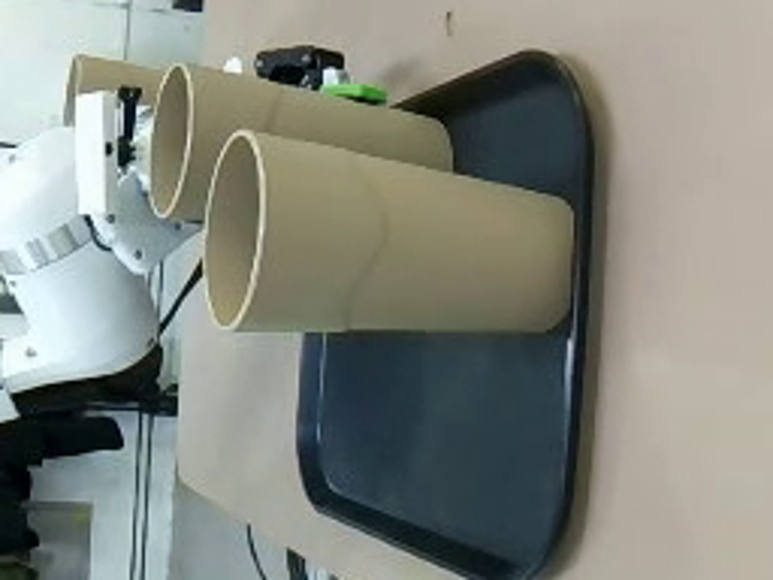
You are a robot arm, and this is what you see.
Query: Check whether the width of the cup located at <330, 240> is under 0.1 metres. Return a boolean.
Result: true
